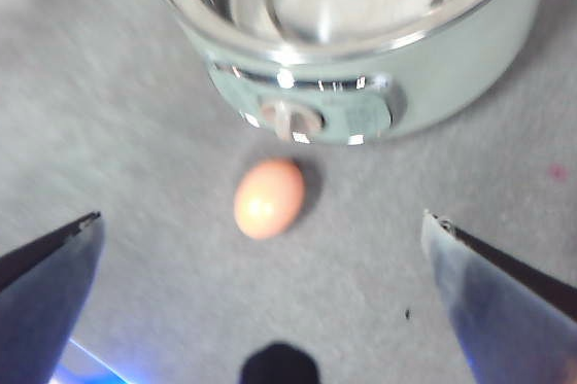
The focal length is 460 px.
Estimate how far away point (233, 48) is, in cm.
24.4
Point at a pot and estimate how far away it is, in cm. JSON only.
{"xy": [349, 15], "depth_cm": 35.7}
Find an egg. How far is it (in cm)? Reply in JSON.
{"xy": [269, 199], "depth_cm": 30.9}
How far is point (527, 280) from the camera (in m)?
0.095
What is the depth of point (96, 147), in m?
0.404
